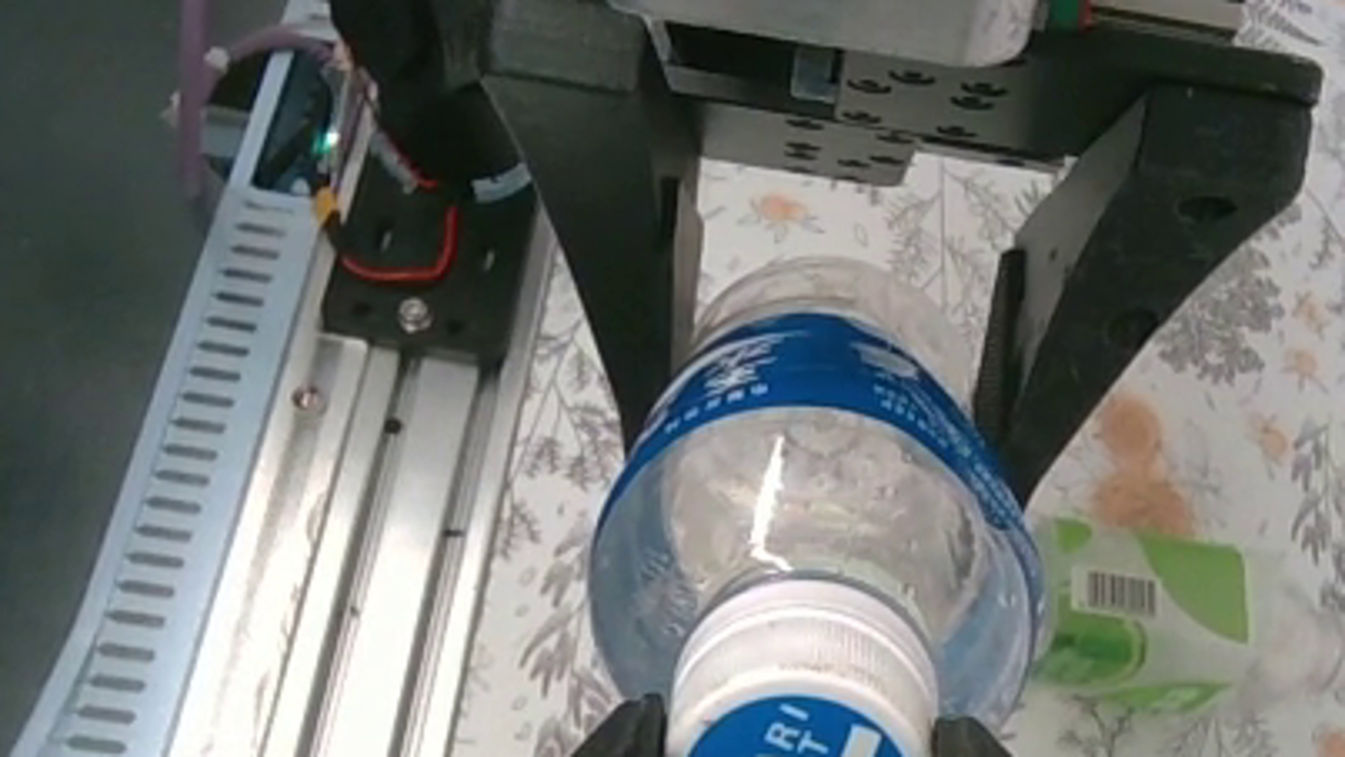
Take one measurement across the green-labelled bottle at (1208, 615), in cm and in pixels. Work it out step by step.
True size ~ 6.2 cm
Edges: (1190, 713), (1221, 549)
Size in pixels = sqrt((1221 - 1190)**2 + (713 - 549)**2) = 167 px
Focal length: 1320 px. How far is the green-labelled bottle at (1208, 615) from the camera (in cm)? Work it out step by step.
Distance from the camera = focal length * true size / size in pixels = 1320 * 6.2 / 167 = 49.0 cm
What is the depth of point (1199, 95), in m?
0.165
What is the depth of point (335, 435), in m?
0.486
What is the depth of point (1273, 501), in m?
0.558
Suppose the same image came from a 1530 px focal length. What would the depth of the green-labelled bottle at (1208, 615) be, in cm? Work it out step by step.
Distance from the camera = focal length * true size / size in pixels = 1530 * 6.2 / 167 = 56.8 cm
